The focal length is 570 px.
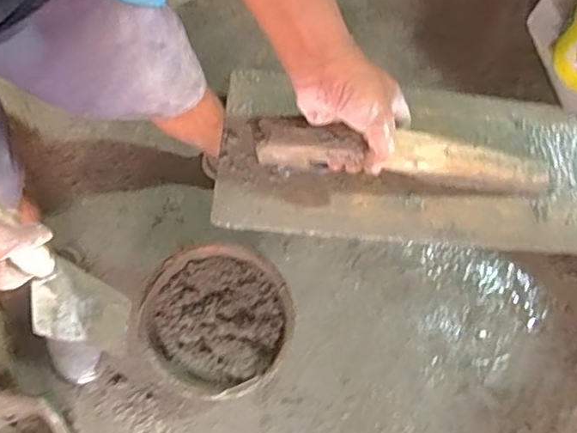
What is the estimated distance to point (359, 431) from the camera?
41.24 inches

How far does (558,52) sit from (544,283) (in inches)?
17.48

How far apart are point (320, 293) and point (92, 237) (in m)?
0.476

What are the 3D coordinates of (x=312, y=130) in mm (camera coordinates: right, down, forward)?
(21, -79, 531)

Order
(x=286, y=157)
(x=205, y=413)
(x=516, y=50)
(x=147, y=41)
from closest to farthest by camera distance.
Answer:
(x=286, y=157) < (x=147, y=41) < (x=205, y=413) < (x=516, y=50)

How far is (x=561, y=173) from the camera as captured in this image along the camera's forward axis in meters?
0.576

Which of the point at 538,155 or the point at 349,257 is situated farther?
the point at 349,257

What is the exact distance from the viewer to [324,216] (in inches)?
22.79

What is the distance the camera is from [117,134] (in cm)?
118.3

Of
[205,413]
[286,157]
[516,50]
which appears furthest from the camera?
[516,50]

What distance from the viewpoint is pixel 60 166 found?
1.162 metres

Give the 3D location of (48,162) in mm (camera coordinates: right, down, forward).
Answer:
(-499, -110, 1159)

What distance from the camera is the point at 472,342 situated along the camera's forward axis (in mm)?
1100

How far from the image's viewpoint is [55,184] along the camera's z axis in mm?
1155

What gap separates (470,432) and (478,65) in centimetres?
77.1

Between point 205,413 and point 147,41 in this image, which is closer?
point 147,41

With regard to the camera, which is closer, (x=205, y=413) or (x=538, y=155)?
(x=538, y=155)

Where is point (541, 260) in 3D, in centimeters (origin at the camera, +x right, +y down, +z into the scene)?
(49.0, 8.8, 113.9)

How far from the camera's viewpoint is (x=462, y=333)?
110.0cm

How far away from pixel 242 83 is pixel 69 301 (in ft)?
1.031

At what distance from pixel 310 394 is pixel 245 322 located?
0.748 feet

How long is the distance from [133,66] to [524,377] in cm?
90.0

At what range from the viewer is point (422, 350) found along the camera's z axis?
108.5 centimetres
